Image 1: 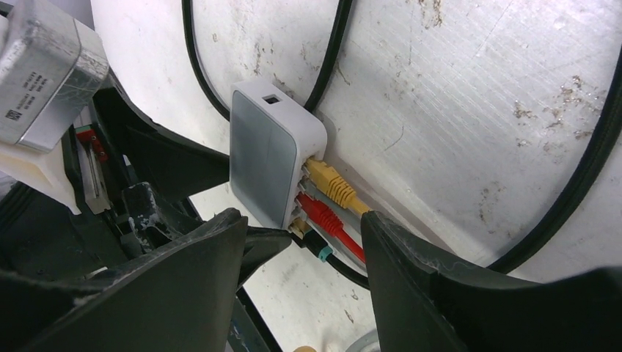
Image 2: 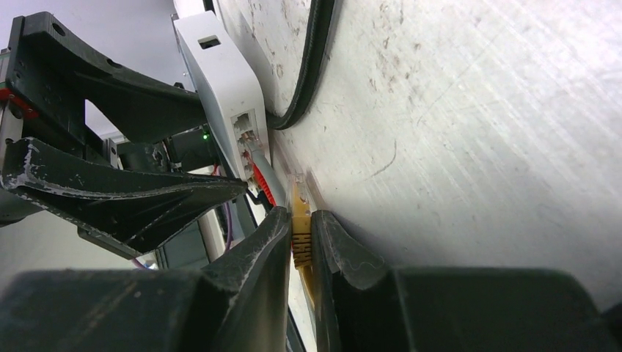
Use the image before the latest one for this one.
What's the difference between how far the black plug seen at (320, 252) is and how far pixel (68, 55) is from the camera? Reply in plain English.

The black plug seen at (320, 252) is farther by 11.2cm.

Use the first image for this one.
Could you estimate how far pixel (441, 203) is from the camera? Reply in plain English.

Roughly 15.4cm.

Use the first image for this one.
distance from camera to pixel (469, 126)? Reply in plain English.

Roughly 13.3cm.

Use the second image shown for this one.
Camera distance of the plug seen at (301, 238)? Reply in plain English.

Roughly 13.5cm from the viewpoint.

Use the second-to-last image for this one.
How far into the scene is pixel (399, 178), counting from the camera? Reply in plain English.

Roughly 16.7cm from the viewpoint.

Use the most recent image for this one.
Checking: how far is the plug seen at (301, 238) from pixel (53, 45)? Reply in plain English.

Roughly 17.5cm in a straight line.

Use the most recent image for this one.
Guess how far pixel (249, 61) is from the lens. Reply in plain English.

Estimated at 19.9cm.

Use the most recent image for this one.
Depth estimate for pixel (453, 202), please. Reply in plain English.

The depth is 7.2cm.

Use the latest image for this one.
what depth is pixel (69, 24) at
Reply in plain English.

Pixel (69, 24) sits about 55.3cm away.

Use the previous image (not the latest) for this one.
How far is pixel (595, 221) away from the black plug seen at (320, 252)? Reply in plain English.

Looks like 14.4cm.

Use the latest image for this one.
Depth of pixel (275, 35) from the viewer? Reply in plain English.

It's 14.3cm away.

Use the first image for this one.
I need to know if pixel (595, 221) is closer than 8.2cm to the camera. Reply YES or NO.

NO

